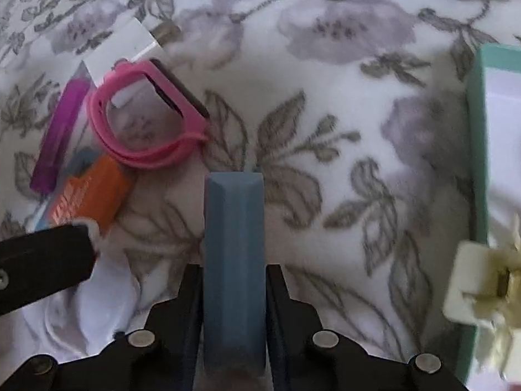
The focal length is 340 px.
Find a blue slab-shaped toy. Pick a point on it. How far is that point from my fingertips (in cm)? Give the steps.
Where the fingertips would meet: at (231, 278), depth ≈ 12.9 cm
Blue slab-shaped toy: at (235, 238), depth ≈ 10.3 cm
Forward = object depth − fingertip depth = 10.3 − 12.9 = -2.6 cm
Right of the fingertips ≈ 0.1 cm
Down from the fingertips ≈ -2.0 cm
Straight-line distance = √(forward² + right² + down²) = √((-2.6)² + 0.1² + (-2.0)²) = 3.3 cm
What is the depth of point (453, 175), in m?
0.12
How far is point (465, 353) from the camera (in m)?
0.08
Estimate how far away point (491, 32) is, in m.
0.12
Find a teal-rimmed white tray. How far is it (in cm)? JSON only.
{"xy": [478, 149], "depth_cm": 9.8}
